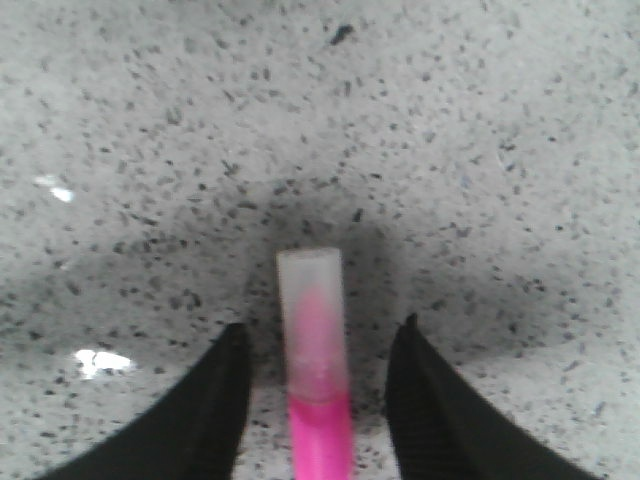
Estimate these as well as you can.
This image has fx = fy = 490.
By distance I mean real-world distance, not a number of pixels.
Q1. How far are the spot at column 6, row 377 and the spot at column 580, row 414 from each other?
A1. 15.2cm.

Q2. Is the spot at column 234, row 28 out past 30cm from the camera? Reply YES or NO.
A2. NO.

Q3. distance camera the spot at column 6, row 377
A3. 12.0cm.

